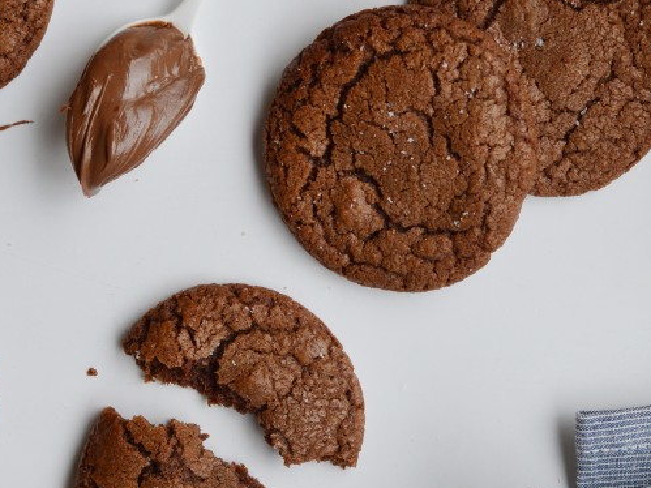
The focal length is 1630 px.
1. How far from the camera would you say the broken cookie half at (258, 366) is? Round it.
Around 46 centimeters
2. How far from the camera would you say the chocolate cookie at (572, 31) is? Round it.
Around 46 centimeters
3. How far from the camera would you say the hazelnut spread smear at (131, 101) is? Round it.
Around 45 centimeters
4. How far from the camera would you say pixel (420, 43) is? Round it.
Around 45 centimeters
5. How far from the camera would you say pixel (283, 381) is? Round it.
Around 46 centimeters
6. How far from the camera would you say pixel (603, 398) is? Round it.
Around 47 centimeters
